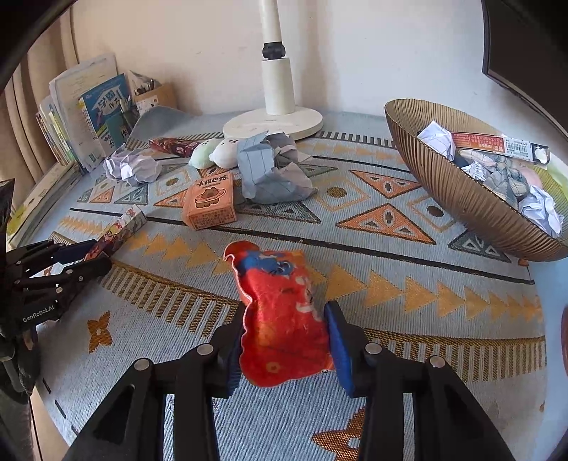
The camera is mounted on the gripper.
Prompt: Do you see a red-orange cloth pouch anywhere?
Response: Yes.

Prompt: Where in the image do you see the patterned cloth, and how far from the camera (in metres)? It may not be in the frame, in which case answer "N/A".
Response: x=355, y=255, 0.152 meters

Prompt: Locate a ribbed brown bowl and estimate the distance from the camera (metres). It may not be in the frame, in which case answer "N/A".
Response: x=462, y=199, 0.108 meters

Prompt: Is an orange carton in the frame?
Response: Yes.

Prompt: Is the gap between the camera and the surface at x=428, y=161 smaller than 0.067 meters?
Response: No.

